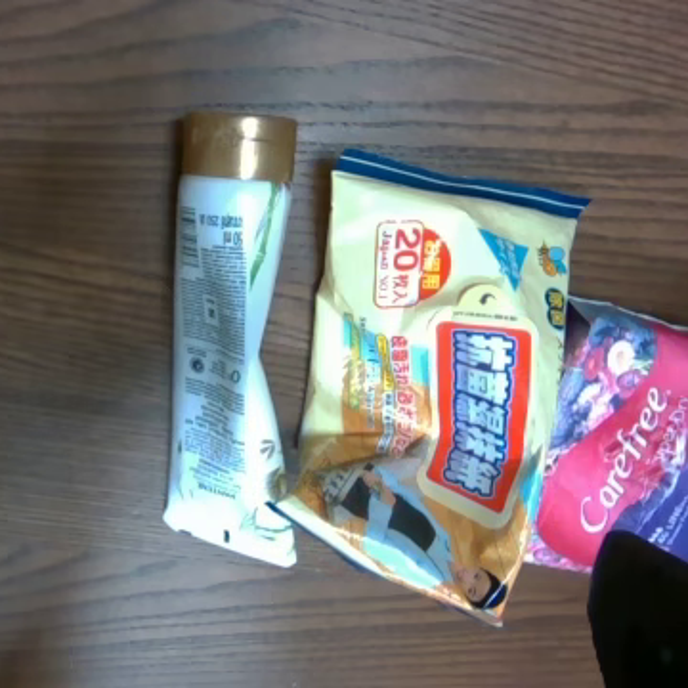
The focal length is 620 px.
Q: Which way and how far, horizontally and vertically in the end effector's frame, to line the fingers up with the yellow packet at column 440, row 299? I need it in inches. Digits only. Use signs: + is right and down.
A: (+3.3, +1.2)
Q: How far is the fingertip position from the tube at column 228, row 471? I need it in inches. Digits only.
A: 7.7
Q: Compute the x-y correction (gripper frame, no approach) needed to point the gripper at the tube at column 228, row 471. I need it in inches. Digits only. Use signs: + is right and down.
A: (-0.5, +4.2)
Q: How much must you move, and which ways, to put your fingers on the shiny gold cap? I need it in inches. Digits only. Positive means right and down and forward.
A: (-0.2, -1.4, +7.3)
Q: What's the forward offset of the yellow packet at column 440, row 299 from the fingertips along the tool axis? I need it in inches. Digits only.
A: 7.4
